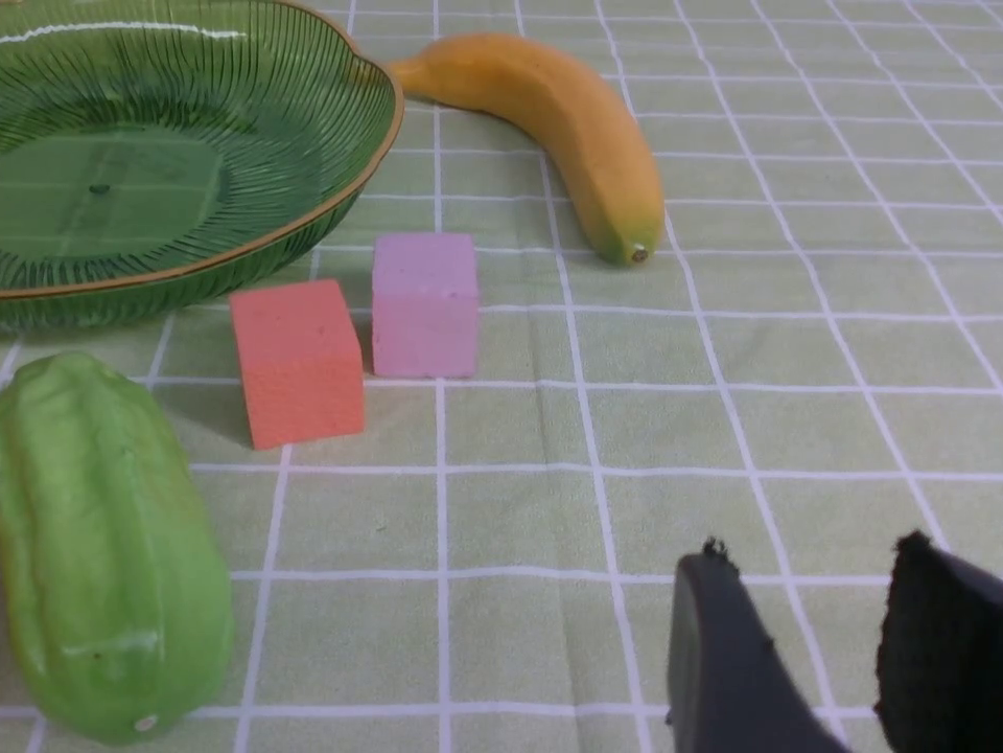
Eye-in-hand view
[request] in the frame, does the orange cube at column 299, row 348 sit left or right of the gourd at column 113, row 568?
[reply] right
[request] Does the orange cube at column 299, row 348 span less than 0.01 meters in width? Reply YES or NO.
[reply] NO
[request] Looking from the gourd at column 113, row 568 in the image, is the orange cube at column 299, row 348 up or down?
[reply] up
